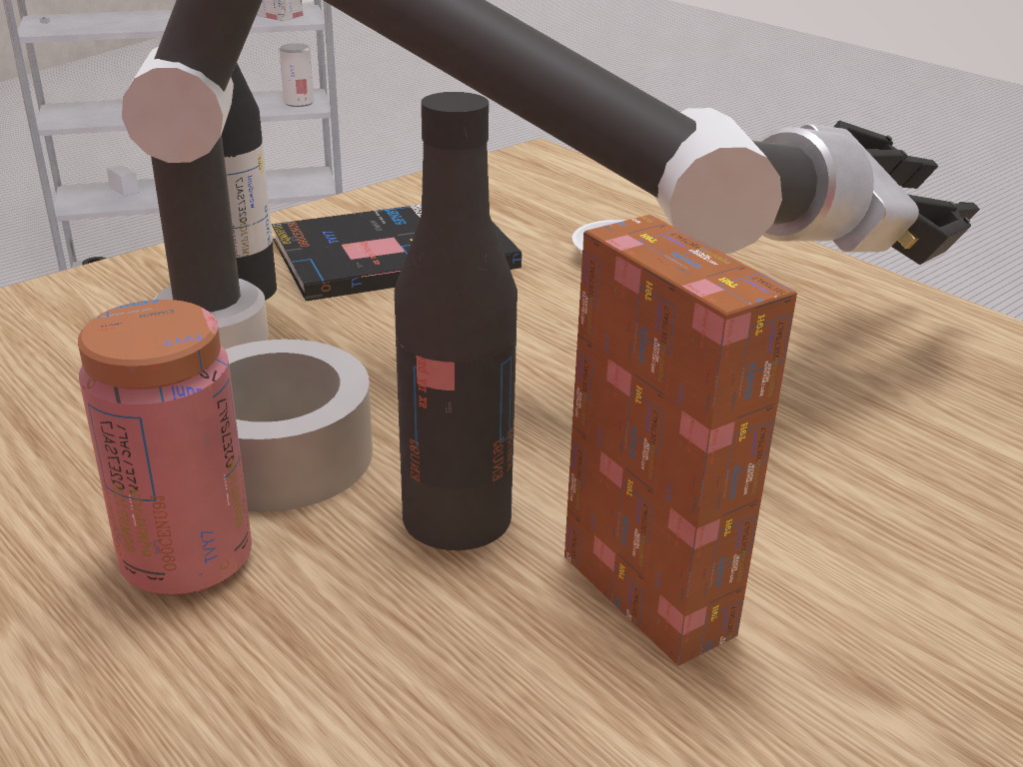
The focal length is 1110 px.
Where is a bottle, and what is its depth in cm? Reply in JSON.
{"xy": [456, 341], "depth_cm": 51.8}
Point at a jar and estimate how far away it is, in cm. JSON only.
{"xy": [166, 444], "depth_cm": 49.8}
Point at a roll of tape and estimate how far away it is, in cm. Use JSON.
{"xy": [307, 442], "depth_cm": 59.3}
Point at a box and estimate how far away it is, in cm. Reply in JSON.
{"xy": [671, 427], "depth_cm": 46.8}
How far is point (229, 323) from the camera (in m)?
0.726
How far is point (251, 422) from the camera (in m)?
0.596
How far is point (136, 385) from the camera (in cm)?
48.2
